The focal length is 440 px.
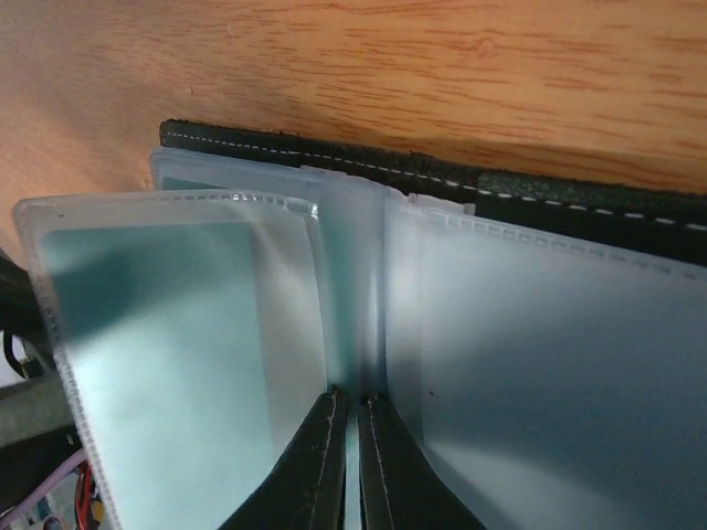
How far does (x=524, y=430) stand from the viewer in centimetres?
7.0

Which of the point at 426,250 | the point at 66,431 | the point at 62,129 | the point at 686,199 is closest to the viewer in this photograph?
the point at 686,199

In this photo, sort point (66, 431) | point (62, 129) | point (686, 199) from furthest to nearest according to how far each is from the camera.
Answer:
point (66, 431) > point (62, 129) > point (686, 199)

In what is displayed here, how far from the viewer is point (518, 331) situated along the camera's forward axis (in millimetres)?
66

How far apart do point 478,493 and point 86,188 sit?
0.187 metres

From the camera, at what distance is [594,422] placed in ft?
0.205

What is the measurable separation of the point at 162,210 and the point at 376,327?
5.5cm

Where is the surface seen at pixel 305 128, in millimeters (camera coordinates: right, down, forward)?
(-9, -27, 89)

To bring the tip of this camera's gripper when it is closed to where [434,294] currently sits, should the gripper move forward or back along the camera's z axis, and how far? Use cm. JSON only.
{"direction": "back", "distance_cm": 2.3}

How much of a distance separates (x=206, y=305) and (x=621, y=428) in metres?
0.091

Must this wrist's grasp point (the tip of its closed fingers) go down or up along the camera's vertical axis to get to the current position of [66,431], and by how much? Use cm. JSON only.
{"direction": "down", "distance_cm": 7.6}

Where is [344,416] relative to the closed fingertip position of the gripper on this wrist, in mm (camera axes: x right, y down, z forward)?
(-2, -4, -12)

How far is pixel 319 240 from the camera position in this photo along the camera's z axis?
0.282 ft

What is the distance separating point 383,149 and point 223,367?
72mm

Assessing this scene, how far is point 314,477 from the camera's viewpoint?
2.38 inches

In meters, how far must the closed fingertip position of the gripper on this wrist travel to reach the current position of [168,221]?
0.060

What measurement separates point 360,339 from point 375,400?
12 mm

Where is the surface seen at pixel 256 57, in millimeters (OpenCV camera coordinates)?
(-20, -44, 93)

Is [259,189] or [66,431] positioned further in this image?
[66,431]

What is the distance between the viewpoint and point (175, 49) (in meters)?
0.112

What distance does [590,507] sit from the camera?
0.066 metres

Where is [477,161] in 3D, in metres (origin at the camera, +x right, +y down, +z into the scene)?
(0.020, -0.015, 0.067)

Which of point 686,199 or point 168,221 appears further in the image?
point 168,221

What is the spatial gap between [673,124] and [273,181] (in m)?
0.065

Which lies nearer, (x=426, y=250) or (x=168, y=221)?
(x=426, y=250)

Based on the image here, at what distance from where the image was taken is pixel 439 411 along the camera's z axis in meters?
0.080

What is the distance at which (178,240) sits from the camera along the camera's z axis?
101mm
